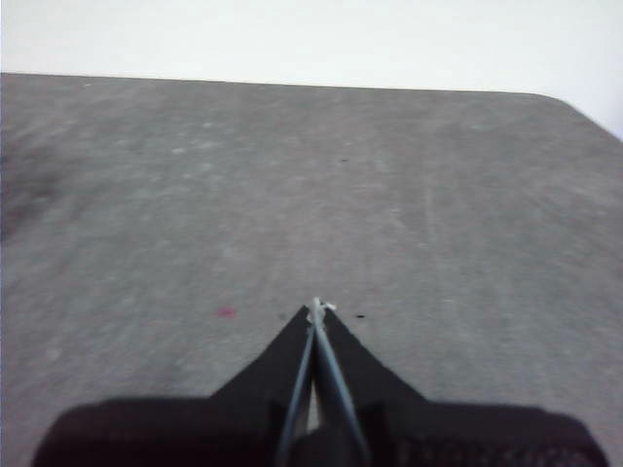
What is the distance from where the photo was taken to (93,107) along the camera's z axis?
0.596 metres

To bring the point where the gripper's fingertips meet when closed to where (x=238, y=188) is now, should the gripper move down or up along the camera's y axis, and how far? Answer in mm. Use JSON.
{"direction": "up", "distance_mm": 70}

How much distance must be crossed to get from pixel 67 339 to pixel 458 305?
0.257 m

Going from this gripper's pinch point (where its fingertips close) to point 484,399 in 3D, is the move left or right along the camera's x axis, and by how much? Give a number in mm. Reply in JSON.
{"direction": "right", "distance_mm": 94}

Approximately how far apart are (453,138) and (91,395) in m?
0.495

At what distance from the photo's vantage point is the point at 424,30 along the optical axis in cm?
67.4

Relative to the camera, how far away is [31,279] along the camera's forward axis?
1.020 ft

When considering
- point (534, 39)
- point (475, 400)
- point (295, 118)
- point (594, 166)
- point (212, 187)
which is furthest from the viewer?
point (534, 39)

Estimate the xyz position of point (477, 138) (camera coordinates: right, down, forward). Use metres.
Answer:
(0.208, -0.123, 0.578)

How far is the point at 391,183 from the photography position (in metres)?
0.462

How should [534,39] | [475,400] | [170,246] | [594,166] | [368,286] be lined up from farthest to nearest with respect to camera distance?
[534,39] > [594,166] > [170,246] > [368,286] > [475,400]

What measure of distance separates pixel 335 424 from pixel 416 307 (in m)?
0.226

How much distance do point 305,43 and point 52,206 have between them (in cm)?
45.3

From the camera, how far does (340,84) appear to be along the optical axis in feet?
2.376

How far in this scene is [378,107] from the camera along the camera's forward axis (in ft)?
2.172

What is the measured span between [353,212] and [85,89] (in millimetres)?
490

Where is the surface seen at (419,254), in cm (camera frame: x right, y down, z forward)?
(8.2, 1.8, 36.1)

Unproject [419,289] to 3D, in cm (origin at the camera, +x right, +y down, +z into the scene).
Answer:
(7.4, 4.2, 32.5)

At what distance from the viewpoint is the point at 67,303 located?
0.294m

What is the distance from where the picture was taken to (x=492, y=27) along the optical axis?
2.205ft

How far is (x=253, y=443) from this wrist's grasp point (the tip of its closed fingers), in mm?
81

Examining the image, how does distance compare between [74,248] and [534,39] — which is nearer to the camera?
[74,248]

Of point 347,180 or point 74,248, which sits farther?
point 347,180

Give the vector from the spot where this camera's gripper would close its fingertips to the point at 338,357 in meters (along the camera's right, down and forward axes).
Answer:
(0.004, 0.002, -0.038)

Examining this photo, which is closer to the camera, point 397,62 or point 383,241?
point 383,241

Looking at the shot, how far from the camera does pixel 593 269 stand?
35.6 centimetres

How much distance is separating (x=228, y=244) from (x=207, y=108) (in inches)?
12.96
